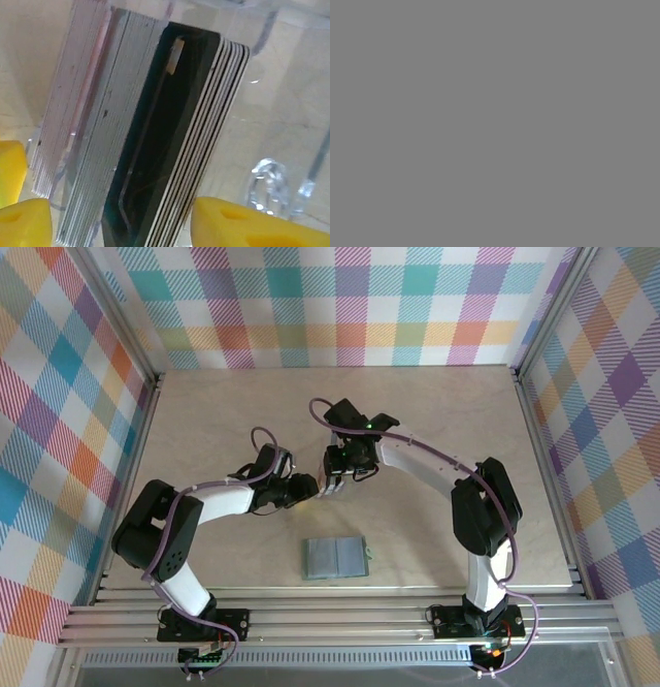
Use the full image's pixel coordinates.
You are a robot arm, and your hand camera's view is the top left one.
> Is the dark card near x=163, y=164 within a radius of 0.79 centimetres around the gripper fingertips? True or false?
false
